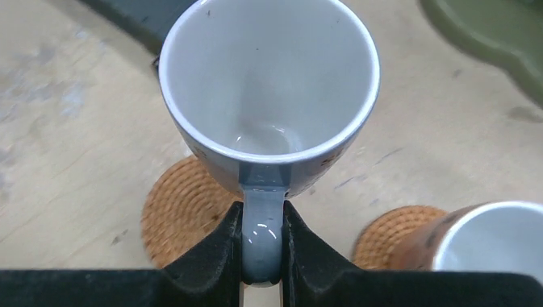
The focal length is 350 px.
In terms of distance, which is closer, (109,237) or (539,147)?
(109,237)

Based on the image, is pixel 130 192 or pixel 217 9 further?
pixel 130 192

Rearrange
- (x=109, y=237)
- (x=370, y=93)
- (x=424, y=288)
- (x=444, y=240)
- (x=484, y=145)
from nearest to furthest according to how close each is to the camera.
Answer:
1. (x=424, y=288)
2. (x=370, y=93)
3. (x=444, y=240)
4. (x=109, y=237)
5. (x=484, y=145)

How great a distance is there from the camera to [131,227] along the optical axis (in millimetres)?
260

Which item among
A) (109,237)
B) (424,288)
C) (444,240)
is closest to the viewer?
(424,288)

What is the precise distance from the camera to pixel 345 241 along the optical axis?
261mm

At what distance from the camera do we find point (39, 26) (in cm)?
31.1

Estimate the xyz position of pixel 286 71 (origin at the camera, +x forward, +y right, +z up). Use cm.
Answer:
(14.5, 0.6, 3.3)

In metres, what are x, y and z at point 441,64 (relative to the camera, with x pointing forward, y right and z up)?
(0.308, 0.147, 0.077)

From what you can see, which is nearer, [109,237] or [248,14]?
[248,14]

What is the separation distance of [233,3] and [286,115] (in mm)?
58

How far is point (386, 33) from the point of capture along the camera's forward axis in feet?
1.038

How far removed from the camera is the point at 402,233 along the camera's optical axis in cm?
25.8

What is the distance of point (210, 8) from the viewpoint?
0.117 m

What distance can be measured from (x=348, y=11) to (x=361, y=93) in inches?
1.05

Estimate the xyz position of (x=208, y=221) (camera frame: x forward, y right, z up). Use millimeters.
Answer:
(258, -47, -51)

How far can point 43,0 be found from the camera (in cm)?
31.9

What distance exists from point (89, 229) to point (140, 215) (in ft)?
0.131

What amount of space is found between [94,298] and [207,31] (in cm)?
10.6

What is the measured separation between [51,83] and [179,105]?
245mm

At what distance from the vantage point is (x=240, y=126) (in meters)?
0.166

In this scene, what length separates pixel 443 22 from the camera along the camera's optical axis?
1.017ft

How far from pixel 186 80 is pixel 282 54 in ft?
0.131
